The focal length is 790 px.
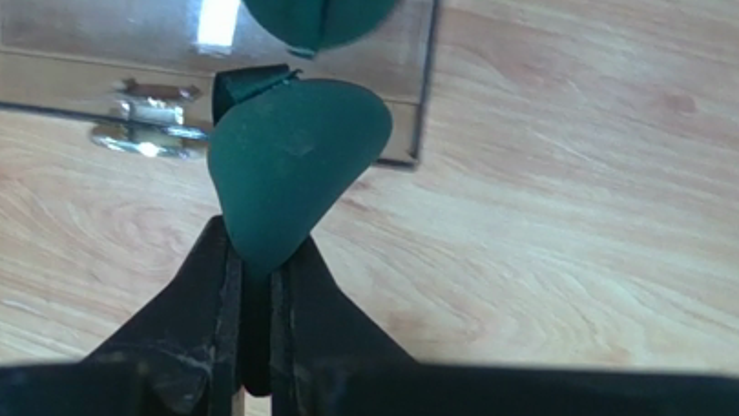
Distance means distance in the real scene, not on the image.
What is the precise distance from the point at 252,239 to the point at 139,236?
0.616ft

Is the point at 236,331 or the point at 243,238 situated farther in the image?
the point at 243,238

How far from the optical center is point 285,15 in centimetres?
24.6

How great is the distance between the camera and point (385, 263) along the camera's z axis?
11.25 inches

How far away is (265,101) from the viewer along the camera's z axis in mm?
117

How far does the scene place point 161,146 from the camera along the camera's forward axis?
0.740ft

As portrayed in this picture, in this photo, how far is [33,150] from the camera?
28.4cm

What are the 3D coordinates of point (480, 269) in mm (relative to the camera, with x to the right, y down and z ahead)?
(38, 21, 283)

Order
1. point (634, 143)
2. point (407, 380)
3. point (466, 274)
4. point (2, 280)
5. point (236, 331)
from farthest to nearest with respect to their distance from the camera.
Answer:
1. point (2, 280)
2. point (466, 274)
3. point (634, 143)
4. point (236, 331)
5. point (407, 380)

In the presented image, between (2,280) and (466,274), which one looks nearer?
(466,274)

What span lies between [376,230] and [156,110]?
94 mm

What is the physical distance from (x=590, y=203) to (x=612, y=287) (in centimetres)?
3.1

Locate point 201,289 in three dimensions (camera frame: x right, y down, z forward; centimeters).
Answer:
(-2.2, 1.1, 10.3)

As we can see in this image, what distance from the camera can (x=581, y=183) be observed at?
0.884 feet

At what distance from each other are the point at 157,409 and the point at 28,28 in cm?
26.6

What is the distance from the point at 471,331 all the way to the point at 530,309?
0.86 inches

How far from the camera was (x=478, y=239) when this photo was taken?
279mm

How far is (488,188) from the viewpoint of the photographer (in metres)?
0.273

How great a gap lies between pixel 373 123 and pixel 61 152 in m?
0.197

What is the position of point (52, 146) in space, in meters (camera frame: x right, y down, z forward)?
(-0.120, -0.023, 0.283)

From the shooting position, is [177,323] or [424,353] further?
[424,353]

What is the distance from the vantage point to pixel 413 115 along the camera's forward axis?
26.7 cm

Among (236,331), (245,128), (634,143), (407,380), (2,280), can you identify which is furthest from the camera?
(2,280)
